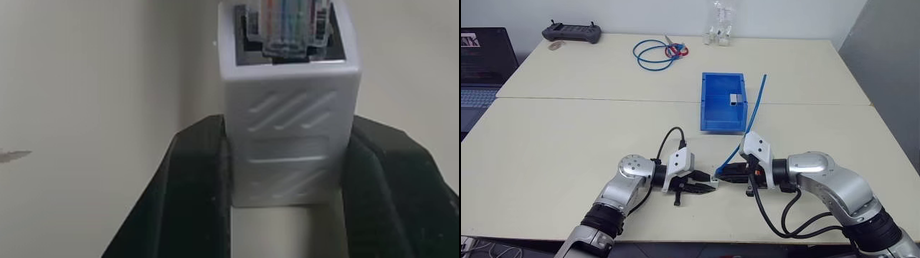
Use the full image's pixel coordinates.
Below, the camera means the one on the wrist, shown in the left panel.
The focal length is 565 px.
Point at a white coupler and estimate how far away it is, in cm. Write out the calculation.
Pixel: (283, 124)
Opposite edges: (224, 106), (355, 101)
Size in pixels = √((355 - 224)² + (106 - 101)²) = 131 px
Physical size ≈ 1.9 cm
Depth = focal length × physical size / size in pixels = 565 × 1.9 / 131 = 8.2 cm
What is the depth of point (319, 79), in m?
0.08
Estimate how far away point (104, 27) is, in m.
0.13
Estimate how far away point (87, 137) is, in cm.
11.2
